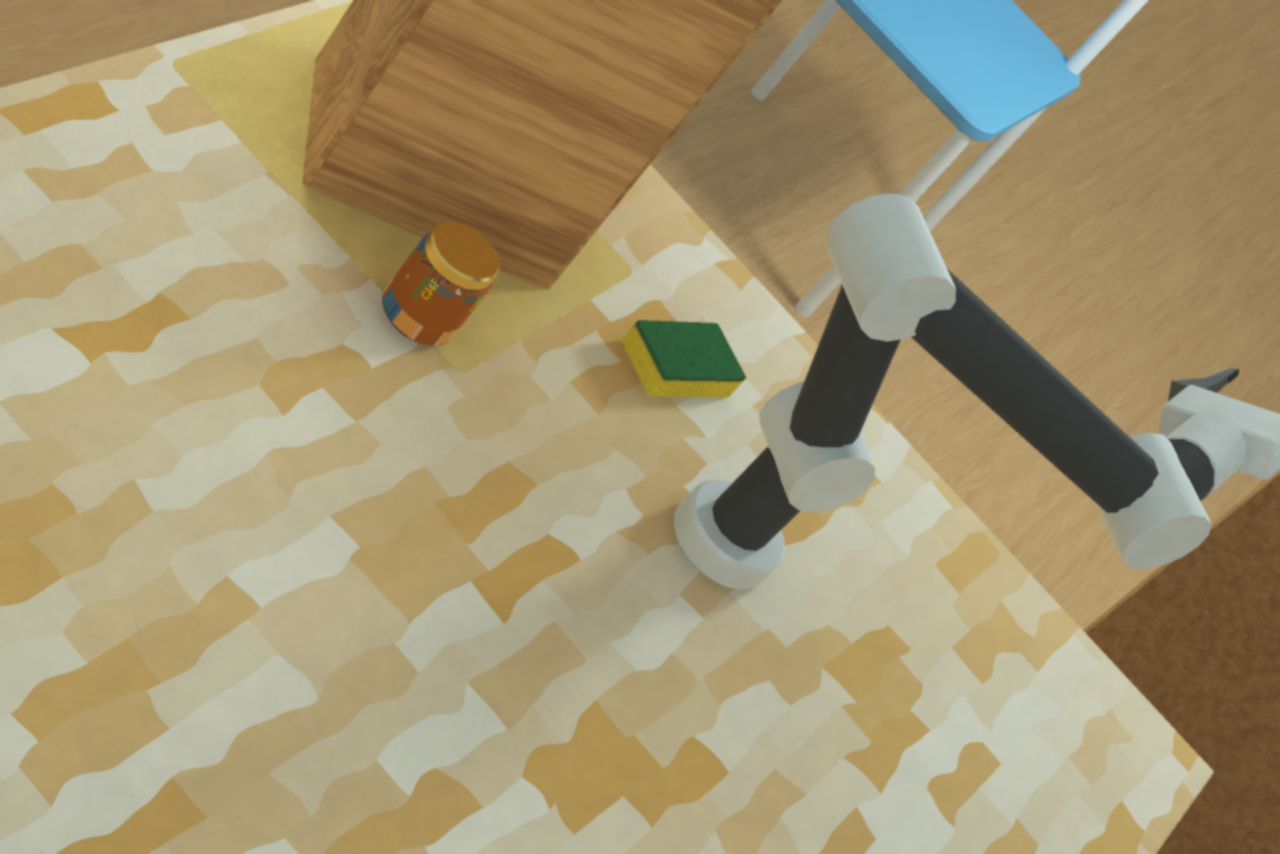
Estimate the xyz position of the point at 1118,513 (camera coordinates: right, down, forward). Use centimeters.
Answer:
(41.0, 7.4, 191.1)

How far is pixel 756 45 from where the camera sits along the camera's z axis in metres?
4.089

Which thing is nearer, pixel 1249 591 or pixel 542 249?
pixel 542 249

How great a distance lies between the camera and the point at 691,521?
2037 millimetres

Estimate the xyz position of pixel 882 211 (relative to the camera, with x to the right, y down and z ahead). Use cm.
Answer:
(19.4, -17.2, 178.1)

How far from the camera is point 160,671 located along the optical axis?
5.377 feet

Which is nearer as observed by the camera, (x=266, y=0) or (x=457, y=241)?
(x=457, y=241)

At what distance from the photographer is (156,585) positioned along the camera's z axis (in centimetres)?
168.6

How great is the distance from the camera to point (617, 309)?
2.224 meters

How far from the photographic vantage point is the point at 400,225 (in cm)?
211.0

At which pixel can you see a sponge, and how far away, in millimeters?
[683,359], 2176 millimeters

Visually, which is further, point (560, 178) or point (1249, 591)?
point (1249, 591)

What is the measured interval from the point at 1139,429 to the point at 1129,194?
75.2 cm

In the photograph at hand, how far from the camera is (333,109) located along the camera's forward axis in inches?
81.46

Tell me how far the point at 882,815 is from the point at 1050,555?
1678 mm

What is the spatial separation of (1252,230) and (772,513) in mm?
3069

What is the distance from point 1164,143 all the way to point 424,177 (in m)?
3.079

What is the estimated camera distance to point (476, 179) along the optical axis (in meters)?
2.072
